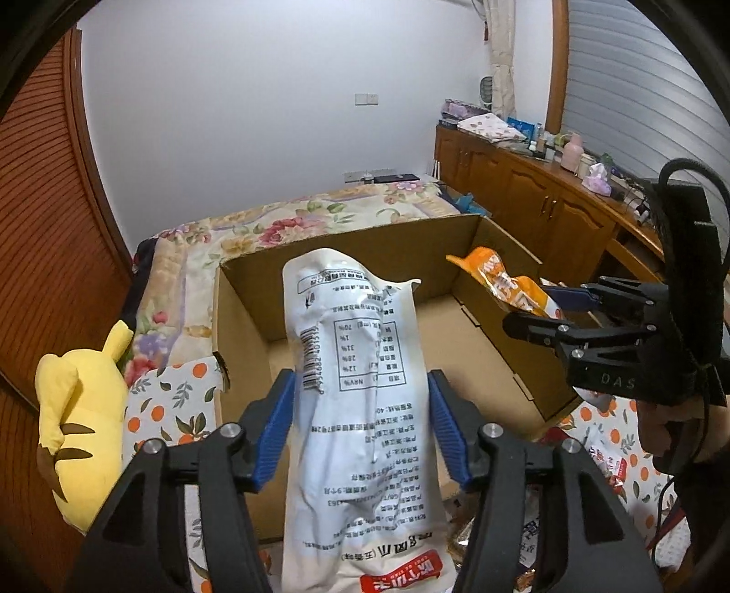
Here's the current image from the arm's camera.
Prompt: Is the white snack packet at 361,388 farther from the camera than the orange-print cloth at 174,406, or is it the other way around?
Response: I think the orange-print cloth.

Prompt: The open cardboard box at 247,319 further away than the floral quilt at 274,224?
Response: no

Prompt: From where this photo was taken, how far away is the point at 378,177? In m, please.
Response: Around 2.026 metres.

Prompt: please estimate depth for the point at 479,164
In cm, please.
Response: The depth is 158.8 centimetres.

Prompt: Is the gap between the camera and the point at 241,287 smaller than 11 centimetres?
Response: no

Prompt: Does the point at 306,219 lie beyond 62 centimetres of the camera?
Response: yes

